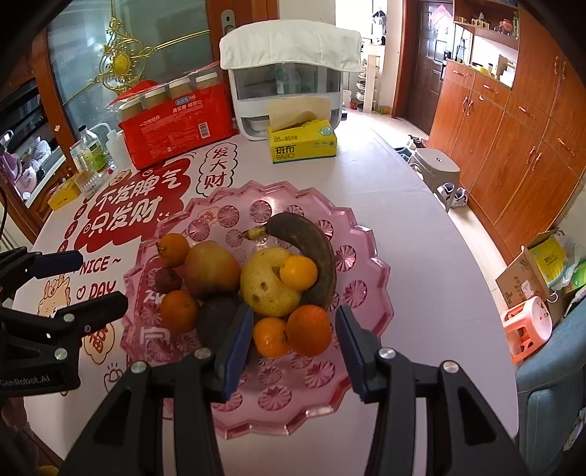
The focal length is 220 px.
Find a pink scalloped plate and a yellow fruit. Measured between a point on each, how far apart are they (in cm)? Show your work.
Pink scalloped plate: pixel (277, 394), depth ≈ 16.0 cm
Yellow fruit: pixel (297, 271), depth ≈ 19.7 cm
Offset in the image plane ≈ 10.3 cm
Depth offset = 19.7 - 16.0 = 3.7 cm
Straight-line distance = √(offset in the image plane² + depth offset²) = √(10.3² + 3.7²) = 10.9 cm
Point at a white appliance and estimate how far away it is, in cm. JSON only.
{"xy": [288, 60], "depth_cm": 31.3}
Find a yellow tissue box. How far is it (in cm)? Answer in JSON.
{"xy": [312, 139], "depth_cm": 39.1}
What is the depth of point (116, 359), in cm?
20.5
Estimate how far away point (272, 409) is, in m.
0.142
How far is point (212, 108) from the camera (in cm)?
43.7
